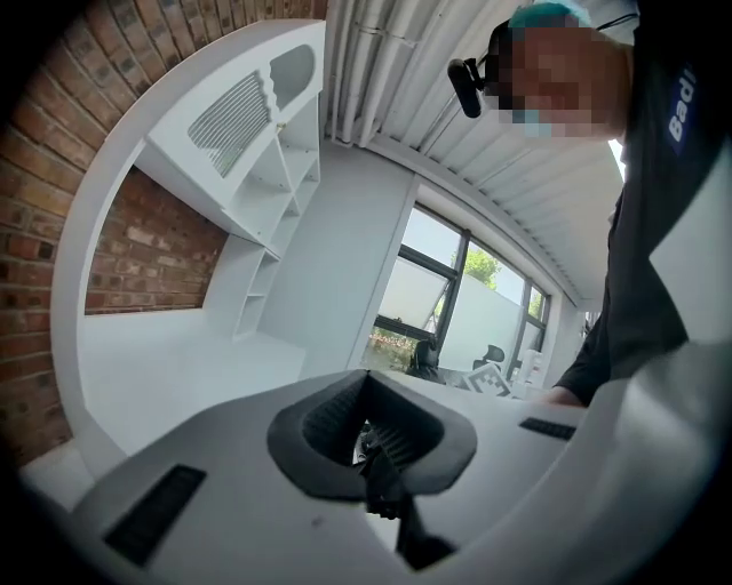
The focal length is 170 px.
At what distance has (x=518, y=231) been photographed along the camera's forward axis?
181.8 centimetres

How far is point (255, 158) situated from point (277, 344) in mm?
966

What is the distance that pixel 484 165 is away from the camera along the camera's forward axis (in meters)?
1.364

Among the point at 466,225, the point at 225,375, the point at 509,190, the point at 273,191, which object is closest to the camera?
the point at 225,375

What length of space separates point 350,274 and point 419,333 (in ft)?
3.562

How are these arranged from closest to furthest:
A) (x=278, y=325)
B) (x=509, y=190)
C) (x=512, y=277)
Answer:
(x=278, y=325), (x=509, y=190), (x=512, y=277)

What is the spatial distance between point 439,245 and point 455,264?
12.85 inches

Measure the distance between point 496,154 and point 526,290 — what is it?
7.542 ft

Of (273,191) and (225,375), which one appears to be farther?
(273,191)

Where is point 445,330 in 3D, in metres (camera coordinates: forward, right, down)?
(1.893, 0.925, 0.488)

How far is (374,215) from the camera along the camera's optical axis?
1524 millimetres

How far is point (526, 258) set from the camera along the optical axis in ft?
6.419

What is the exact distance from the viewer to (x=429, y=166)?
1.550 metres

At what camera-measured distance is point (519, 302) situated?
7.583 ft

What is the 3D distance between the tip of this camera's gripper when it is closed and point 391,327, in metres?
1.818

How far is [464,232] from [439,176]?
33.44 inches

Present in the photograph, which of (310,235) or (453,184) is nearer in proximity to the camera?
(310,235)

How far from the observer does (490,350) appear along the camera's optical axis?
164.3 centimetres

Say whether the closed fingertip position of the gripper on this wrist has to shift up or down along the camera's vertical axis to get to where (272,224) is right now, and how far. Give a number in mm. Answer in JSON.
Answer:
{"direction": "up", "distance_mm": 372}

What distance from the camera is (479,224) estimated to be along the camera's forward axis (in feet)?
6.019

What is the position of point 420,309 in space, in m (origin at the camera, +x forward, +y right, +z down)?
(1.983, 0.636, 0.235)

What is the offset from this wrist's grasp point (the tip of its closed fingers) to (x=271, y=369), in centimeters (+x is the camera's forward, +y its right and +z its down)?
(55.1, -42.3, 30.0)

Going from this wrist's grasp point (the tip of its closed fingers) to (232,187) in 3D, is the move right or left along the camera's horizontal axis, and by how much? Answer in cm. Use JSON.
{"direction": "left", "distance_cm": 37.3}

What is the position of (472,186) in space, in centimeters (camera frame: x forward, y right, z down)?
(166.8, 125.0, -120.9)

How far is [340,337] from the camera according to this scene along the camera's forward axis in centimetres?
140.4

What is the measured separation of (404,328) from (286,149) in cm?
189.6

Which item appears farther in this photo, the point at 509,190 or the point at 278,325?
the point at 509,190
